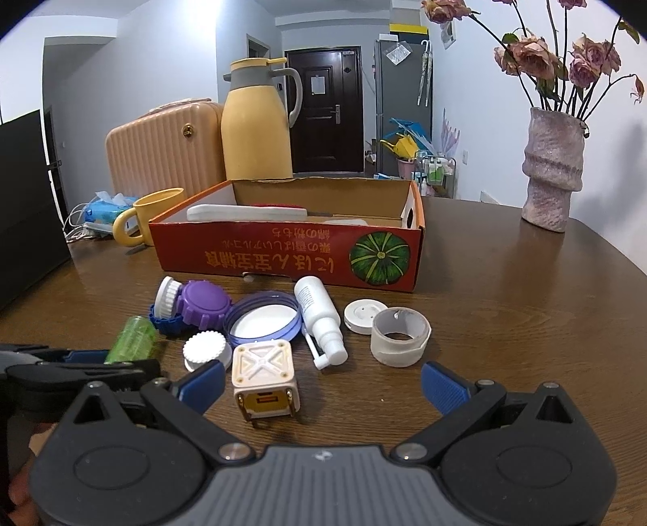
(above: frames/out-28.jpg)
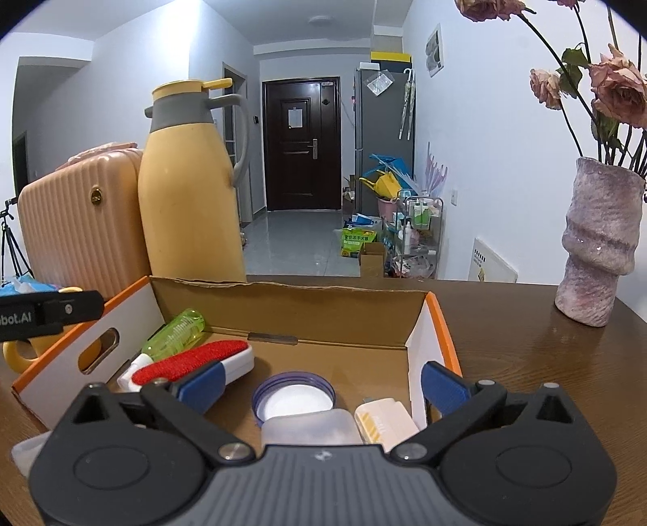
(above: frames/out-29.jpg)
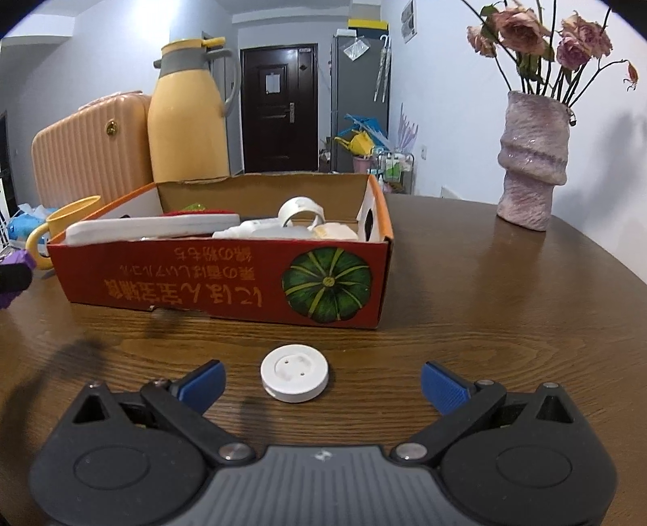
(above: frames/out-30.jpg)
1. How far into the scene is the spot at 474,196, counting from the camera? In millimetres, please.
1047
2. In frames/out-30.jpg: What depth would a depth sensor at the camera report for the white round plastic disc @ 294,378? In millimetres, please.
168
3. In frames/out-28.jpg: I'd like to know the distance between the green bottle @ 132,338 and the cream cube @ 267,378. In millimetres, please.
127
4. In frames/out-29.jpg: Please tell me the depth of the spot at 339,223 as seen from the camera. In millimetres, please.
3894
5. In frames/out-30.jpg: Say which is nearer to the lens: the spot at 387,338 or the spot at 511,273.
spot at 387,338
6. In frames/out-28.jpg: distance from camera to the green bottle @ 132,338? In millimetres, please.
207
